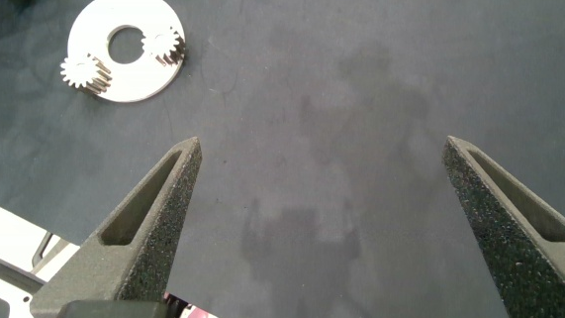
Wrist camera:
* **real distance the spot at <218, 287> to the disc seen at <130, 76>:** 264 mm.
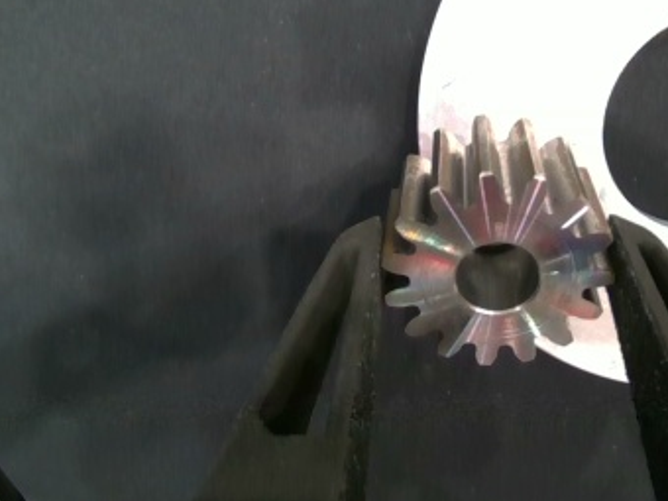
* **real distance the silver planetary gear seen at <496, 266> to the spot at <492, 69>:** 52 mm.
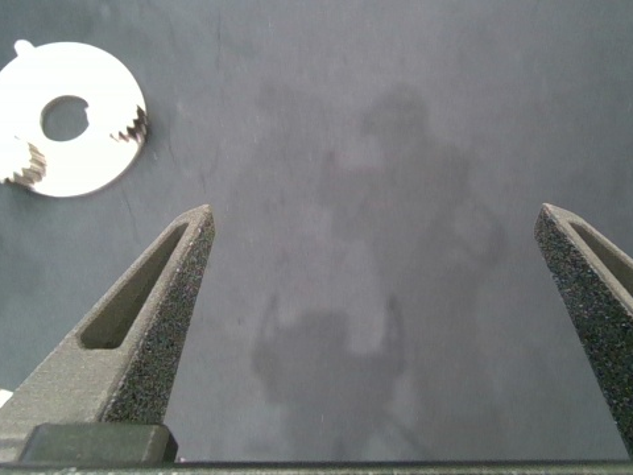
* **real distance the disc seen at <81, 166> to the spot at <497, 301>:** 388 mm.
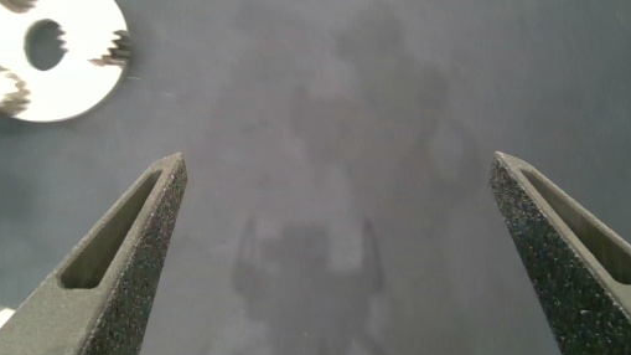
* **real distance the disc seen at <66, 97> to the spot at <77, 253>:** 331 mm.
